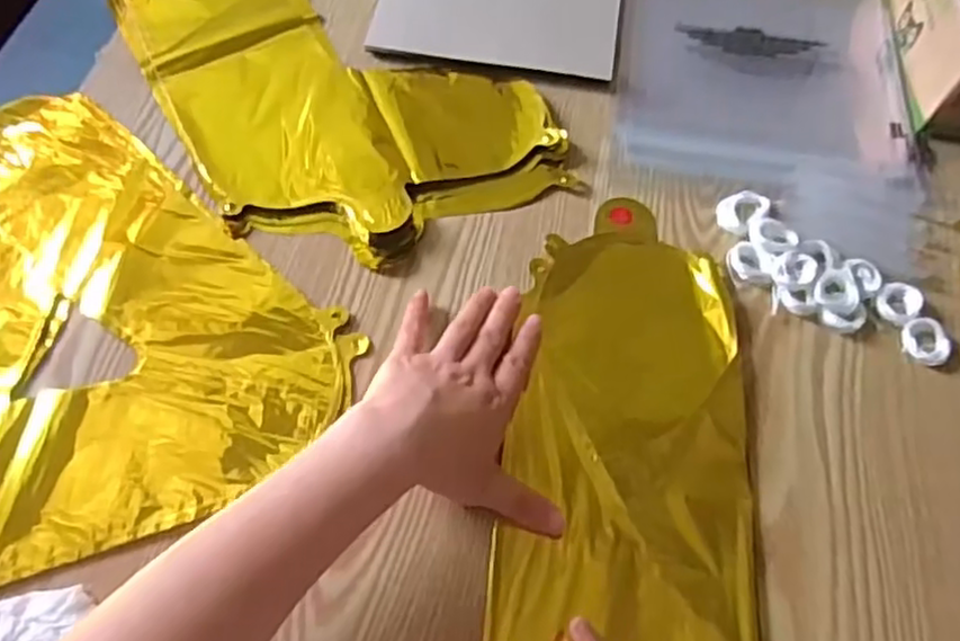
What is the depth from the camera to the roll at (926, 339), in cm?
45.3
